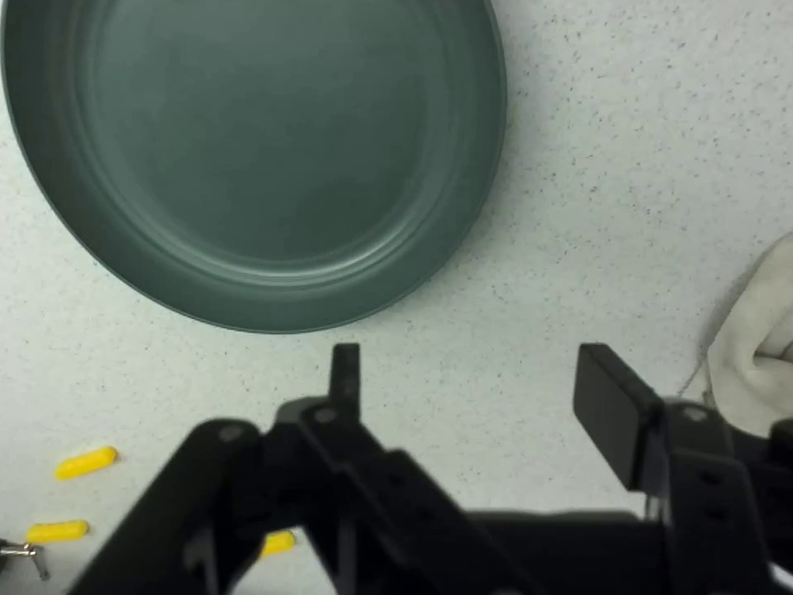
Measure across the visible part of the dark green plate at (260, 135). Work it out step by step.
True size ~ 25.0 cm
Edges: (30, 166), (495, 166)
Size in the image = 495 - 30 = 465 px
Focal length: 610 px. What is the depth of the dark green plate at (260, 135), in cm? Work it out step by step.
Distance = focal length * true size / size in the image = 610 * 25.0 / 465 = 32.8 cm
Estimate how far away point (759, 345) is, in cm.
37.6
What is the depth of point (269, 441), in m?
0.12
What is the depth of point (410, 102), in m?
0.32
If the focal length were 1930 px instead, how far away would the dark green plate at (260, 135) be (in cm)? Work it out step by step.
Distance = focal length * true size / size in the image = 1930 * 25.0 / 465 = 103.8 cm
